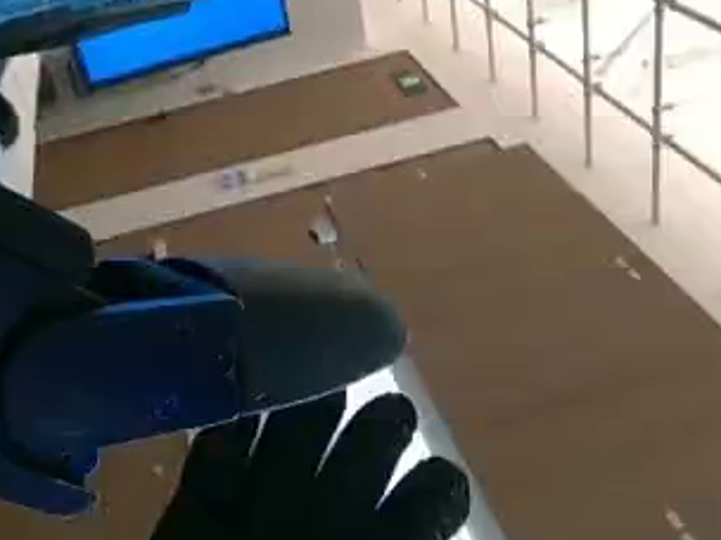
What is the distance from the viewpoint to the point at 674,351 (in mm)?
2792

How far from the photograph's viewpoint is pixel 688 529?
230.0cm

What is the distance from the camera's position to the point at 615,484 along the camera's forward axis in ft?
7.959

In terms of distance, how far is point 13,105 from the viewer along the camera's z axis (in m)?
1.326

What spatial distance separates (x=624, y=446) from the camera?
99.23 inches

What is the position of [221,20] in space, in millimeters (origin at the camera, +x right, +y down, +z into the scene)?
(-221, -399, 1447)

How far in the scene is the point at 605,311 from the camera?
2972 millimetres

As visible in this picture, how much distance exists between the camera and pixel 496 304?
3068 mm

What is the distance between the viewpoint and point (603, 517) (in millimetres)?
2352

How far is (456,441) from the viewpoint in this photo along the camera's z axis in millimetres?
2604

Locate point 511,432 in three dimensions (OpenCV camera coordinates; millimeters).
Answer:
(400, 434, 2615)
